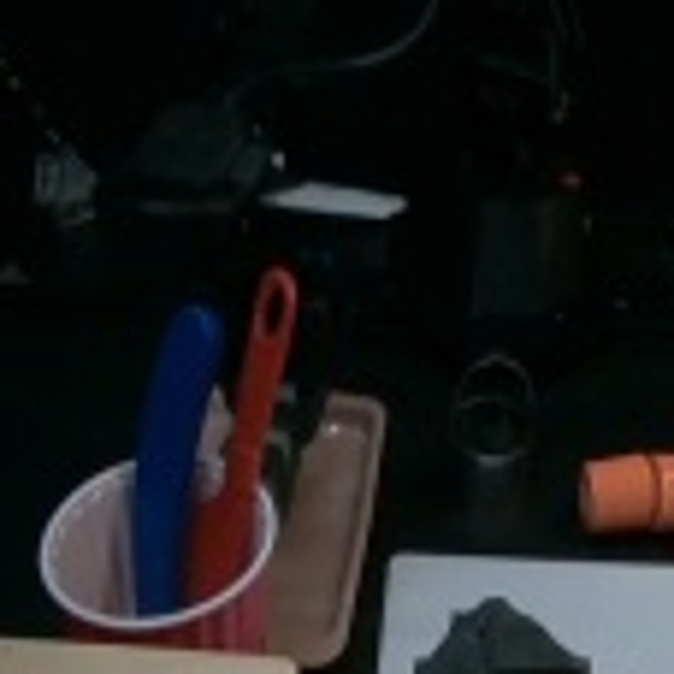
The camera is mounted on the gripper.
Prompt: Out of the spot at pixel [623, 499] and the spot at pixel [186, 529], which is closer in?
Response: Of the spot at pixel [186, 529] and the spot at pixel [623, 499], the one nearer the lens is the spot at pixel [186, 529].

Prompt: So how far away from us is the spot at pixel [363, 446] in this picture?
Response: The distance from the camera to the spot at pixel [363, 446] is 66.9 centimeters.

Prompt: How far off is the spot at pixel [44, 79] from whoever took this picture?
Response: From the lens, the spot at pixel [44, 79] is about 102.4 centimeters away.

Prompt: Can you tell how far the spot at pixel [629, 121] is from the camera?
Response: The range from the camera to the spot at pixel [629, 121] is 92.8 centimeters.

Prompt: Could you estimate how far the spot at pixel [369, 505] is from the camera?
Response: The depth of the spot at pixel [369, 505] is 59.9 centimeters.

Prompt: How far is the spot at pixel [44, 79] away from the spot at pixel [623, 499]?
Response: The spot at pixel [623, 499] lies at a distance from the spot at pixel [44, 79] of about 71.7 centimeters.

